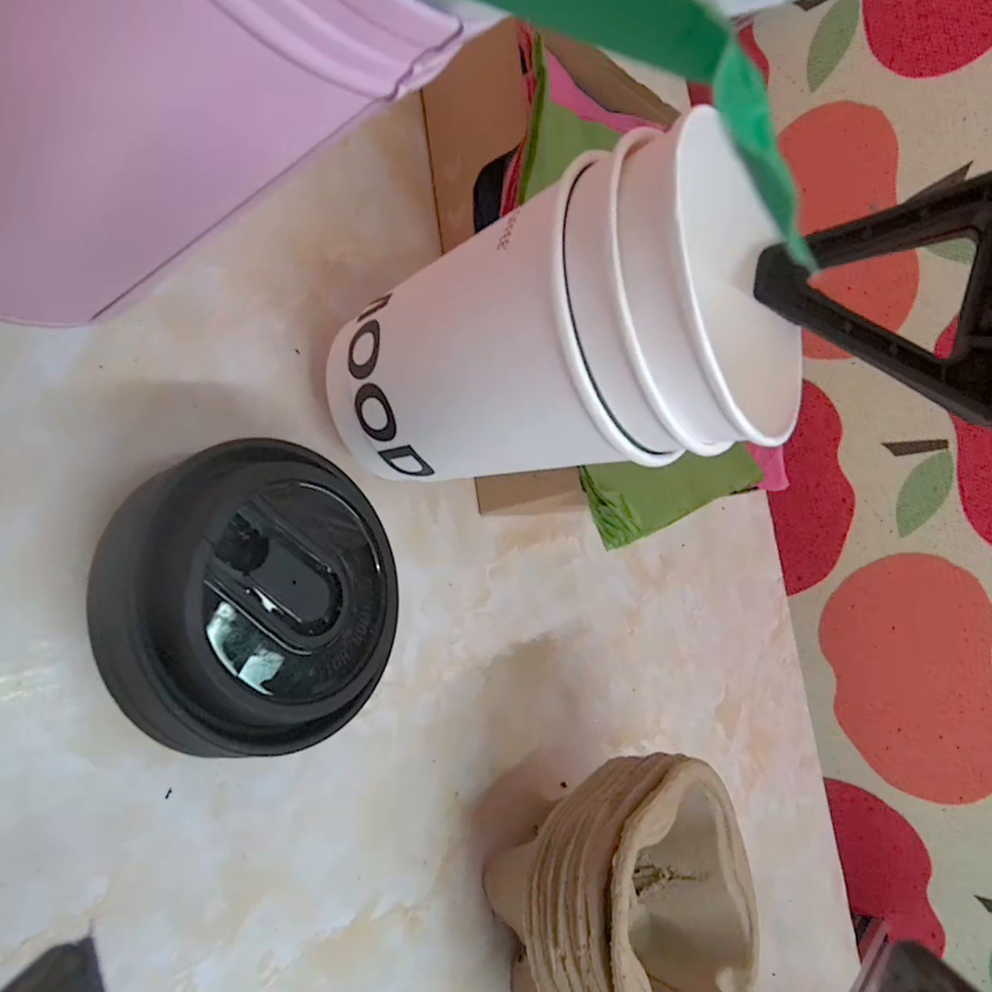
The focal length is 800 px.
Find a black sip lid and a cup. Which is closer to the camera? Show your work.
Black sip lid: pixel (245, 586), depth ≈ 21.9 cm
Cup: pixel (459, 373), depth ≈ 24.3 cm
Compare the depths: 21.9 < 24.3
Closer: black sip lid
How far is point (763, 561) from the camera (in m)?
0.601
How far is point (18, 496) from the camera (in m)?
0.219
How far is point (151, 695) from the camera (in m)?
0.213
